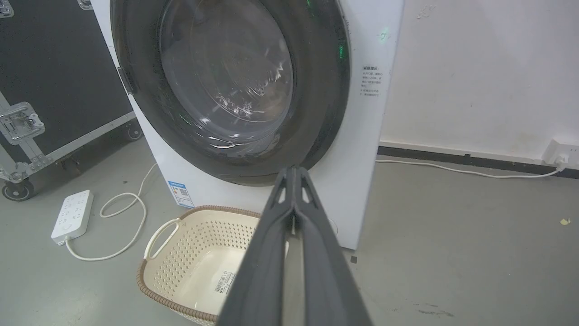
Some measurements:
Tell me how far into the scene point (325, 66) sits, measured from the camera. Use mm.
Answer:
323 millimetres
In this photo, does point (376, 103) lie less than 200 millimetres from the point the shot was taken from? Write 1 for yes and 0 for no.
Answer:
0
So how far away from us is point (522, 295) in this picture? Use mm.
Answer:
503 millimetres
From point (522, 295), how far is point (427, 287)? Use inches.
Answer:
9 inches
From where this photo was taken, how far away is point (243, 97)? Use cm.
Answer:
49 centimetres
